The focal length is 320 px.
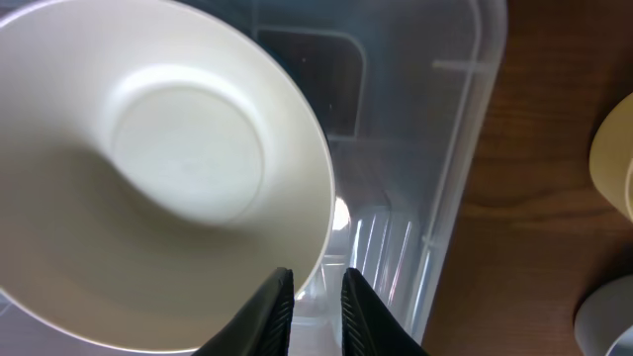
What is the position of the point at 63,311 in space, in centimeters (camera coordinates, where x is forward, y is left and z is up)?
(16.1, 12.6, -6.8)

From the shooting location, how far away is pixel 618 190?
20.3 cm

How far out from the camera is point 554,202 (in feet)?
0.81

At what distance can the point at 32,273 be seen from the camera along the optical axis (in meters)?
0.16

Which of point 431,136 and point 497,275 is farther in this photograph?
point 497,275

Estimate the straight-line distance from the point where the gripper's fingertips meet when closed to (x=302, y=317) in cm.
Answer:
21.7

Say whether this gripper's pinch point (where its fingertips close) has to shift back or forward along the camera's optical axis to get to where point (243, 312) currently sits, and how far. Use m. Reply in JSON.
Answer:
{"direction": "back", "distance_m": 0.025}

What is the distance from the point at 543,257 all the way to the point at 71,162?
352 millimetres

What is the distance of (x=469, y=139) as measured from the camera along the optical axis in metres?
0.23

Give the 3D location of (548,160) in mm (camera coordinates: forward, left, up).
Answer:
(237, -175, 12)

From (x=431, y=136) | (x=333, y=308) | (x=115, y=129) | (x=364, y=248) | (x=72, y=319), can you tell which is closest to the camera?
(x=72, y=319)

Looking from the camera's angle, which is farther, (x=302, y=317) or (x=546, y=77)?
(x=302, y=317)

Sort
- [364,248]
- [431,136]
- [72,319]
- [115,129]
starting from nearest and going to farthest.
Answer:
[72,319], [115,129], [431,136], [364,248]

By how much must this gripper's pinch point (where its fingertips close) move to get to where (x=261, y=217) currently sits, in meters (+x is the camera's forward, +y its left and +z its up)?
(0.116, 0.034, 0.008)

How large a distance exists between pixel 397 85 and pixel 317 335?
231 millimetres

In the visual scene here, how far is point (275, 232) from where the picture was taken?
20.0 cm

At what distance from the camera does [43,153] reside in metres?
0.17

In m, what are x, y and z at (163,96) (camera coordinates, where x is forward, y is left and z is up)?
(0.194, 0.091, 0.049)

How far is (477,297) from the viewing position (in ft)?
0.92

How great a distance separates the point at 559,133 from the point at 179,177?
10.61 inches

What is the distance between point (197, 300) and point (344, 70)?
0.17 metres

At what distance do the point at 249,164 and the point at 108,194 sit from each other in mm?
91

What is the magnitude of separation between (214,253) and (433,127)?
176 mm

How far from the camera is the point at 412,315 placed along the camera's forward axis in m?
0.29

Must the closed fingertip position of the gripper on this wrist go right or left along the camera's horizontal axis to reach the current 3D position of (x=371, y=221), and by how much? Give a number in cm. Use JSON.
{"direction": "right", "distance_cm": 4.6}

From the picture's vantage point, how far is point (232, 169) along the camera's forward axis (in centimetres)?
21.2

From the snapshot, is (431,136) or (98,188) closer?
(98,188)
